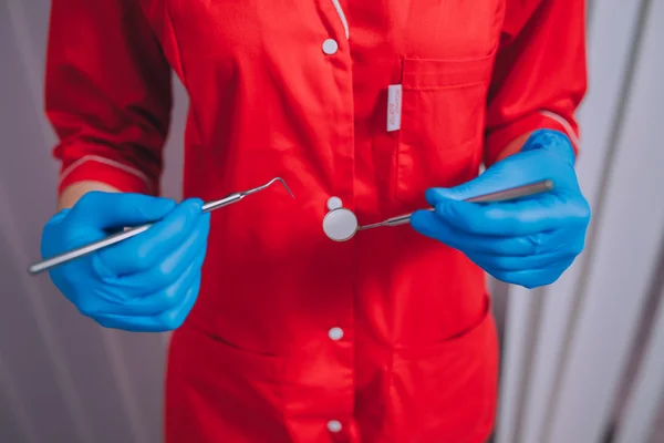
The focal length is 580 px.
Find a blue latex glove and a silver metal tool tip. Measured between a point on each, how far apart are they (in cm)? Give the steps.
Blue latex glove: at (515, 223), depth ≈ 40.2 cm
Silver metal tool tip: at (269, 184), depth ≈ 42.0 cm
Gap across the image ≈ 17.4 cm
Depth gap = 42.0 - 40.2 = 1.8 cm
Total distance = sqrt(gap across the image^2 + depth gap^2) = sqrt(17.4^2 + 1.8^2) = 17.5 cm
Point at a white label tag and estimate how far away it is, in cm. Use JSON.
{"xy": [394, 106], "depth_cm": 42.2}
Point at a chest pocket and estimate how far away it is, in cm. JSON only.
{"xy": [439, 124], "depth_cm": 43.8}
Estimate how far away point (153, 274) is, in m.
0.392
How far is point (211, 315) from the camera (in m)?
0.494
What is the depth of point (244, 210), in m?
0.450
